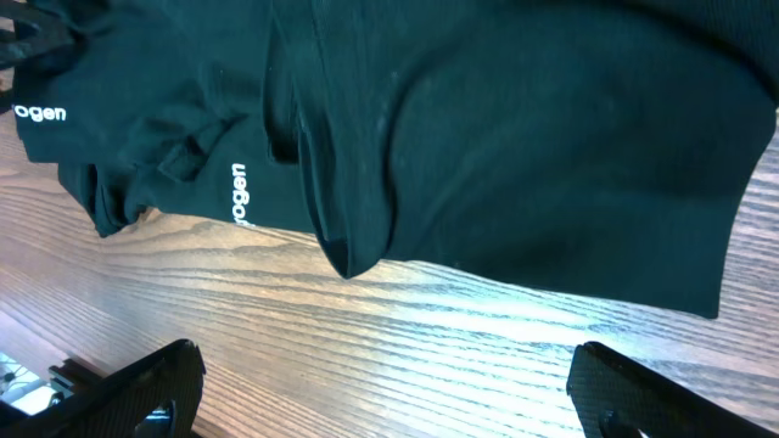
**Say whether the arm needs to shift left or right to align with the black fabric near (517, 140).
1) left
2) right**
2) right

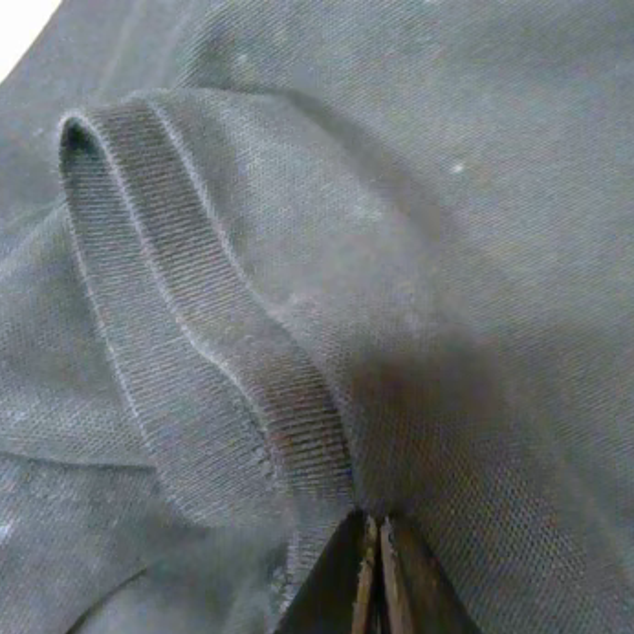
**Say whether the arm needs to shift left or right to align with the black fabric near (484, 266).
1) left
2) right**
2) right

